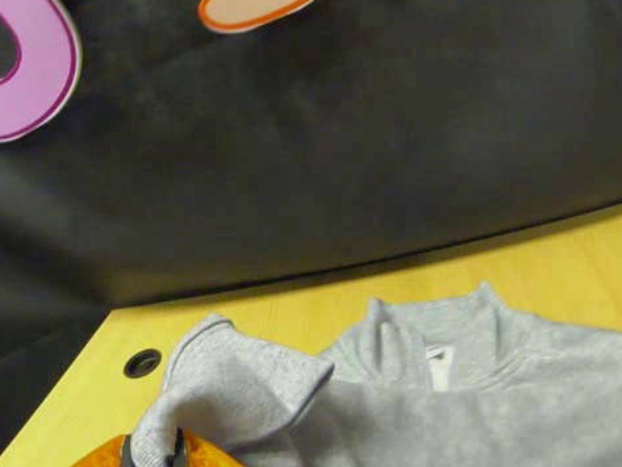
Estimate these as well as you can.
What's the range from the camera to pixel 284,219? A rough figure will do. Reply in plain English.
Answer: Roughly 47 cm.
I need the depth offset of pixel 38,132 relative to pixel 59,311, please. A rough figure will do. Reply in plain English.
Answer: Depth difference is -12 cm.
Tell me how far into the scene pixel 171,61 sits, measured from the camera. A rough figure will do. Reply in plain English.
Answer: The camera is 36 cm from pixel 171,61.
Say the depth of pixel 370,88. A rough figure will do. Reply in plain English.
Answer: It's roughly 39 cm from the lens.
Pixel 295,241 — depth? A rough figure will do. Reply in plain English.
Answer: 48 cm.
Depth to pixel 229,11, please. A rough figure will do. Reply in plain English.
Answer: I'd say 34 cm.
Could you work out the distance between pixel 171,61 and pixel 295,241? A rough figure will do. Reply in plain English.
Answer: Just about 26 cm.
